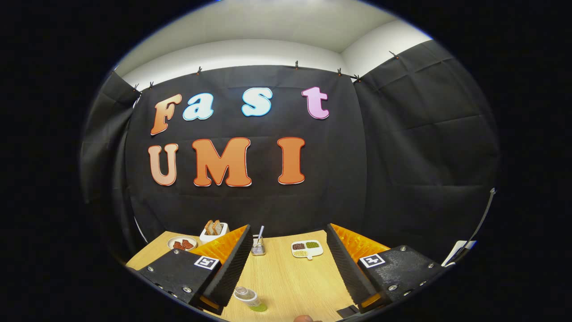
[INFO] the spoon @ 261,230 distance from the spot at pixel 416,165: 38.3 in
[INFO] the spoon @ 261,230 compared to the spot at pixel 262,126, nearer: The spoon @ 261,230
[INFO] the spot at pixel 416,165 distance to camera: 24.2 in
[INFO] the spot at pixel 242,85 z distance from camera: 31.4 in
